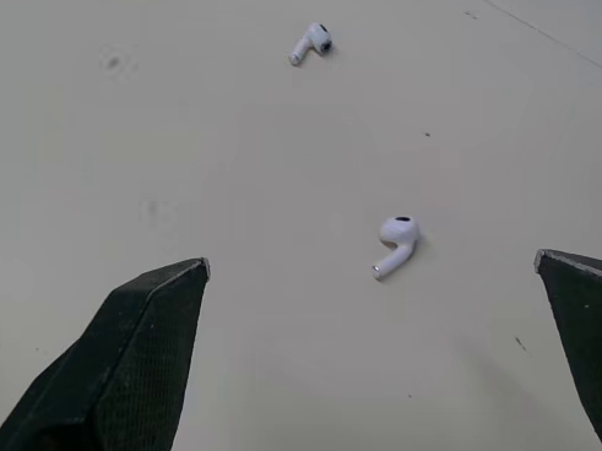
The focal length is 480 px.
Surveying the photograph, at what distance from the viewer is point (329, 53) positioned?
0.942 ft

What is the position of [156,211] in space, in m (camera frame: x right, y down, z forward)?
(-0.065, -0.006, 0.221)

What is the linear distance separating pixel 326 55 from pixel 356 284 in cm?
15.3

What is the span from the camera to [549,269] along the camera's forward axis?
0.10 m

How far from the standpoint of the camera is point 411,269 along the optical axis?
204 mm

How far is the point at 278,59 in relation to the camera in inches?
11.14

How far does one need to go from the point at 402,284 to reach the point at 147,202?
0.12 metres

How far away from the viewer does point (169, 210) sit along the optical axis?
0.727ft

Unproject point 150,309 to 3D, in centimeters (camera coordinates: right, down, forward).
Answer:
(-2.3, 1.3, 7.4)

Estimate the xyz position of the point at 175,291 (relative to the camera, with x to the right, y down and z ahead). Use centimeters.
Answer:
(-2.2, 1.2, 8.6)

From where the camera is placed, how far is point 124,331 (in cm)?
6.9

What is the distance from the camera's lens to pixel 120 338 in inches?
2.66

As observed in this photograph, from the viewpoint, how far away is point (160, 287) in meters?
0.08

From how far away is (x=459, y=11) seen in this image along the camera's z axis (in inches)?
12.50
